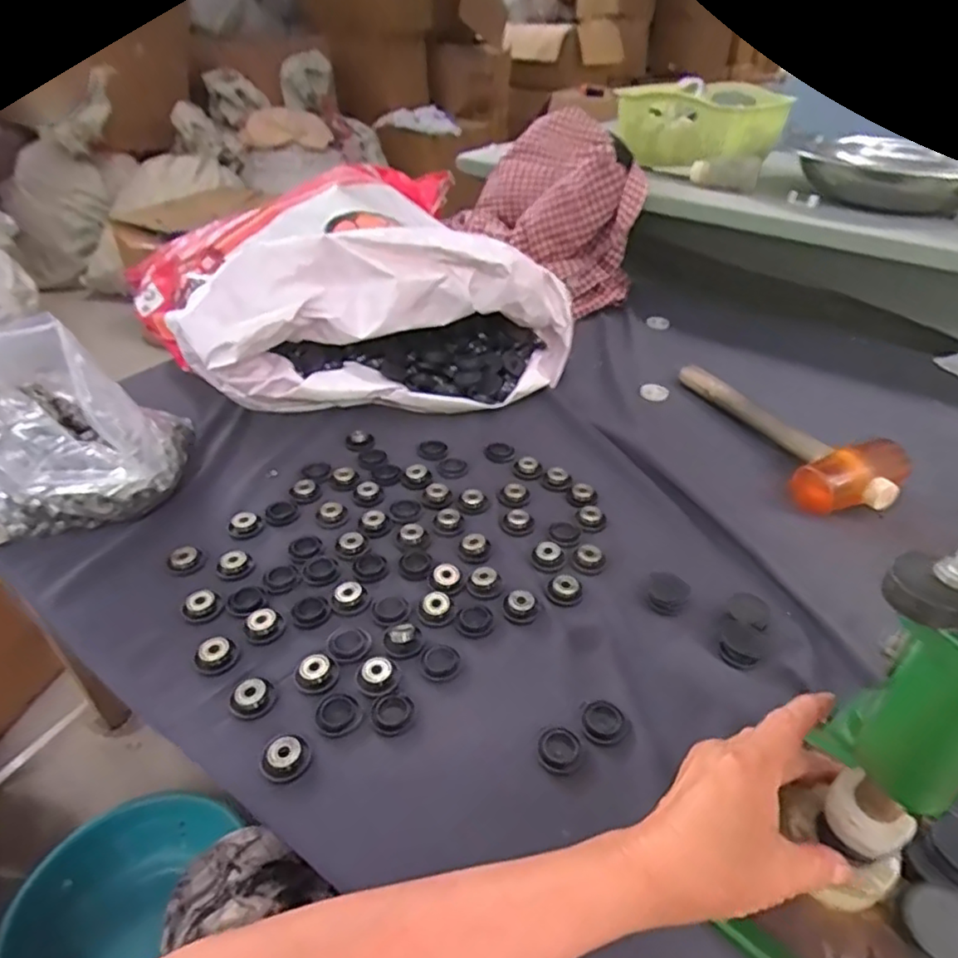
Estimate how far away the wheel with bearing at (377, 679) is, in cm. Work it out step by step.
Endpoints: (356, 678), (398, 678)
Real span ≈ 3.2 cm
Span in pixels = 398 - 356 = 42 px
Focal length ≈ 640 px
Depth = focal length × real span / span in pixels = 640 × 3.2 / 42 = 48.8 cm
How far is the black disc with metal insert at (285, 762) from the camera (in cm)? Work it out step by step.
Endpoints: (261, 759), (310, 759)
Real span ≈ 3.3 cm
Span in pixels = 310 - 261 = 49 px
Depth = focal length × real span / span in pixels = 640 × 3.3 / 49 = 43.1 cm
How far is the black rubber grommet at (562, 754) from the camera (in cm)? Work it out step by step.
Endpoints: (560, 727), (560, 776)
Real span ≈ 3.4 cm
Span in pixels = 776 - 727 = 49 px
Depth = focal length × real span / span in pixels = 640 × 3.4 / 49 = 44.4 cm
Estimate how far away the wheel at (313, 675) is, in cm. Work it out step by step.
Endpoints: (295, 673), (338, 673)
Real span ≈ 3.3 cm
Span in pixels = 338 - 295 = 43 px
Depth = focal length × real span / span in pixels = 640 × 3.3 / 43 = 49.1 cm
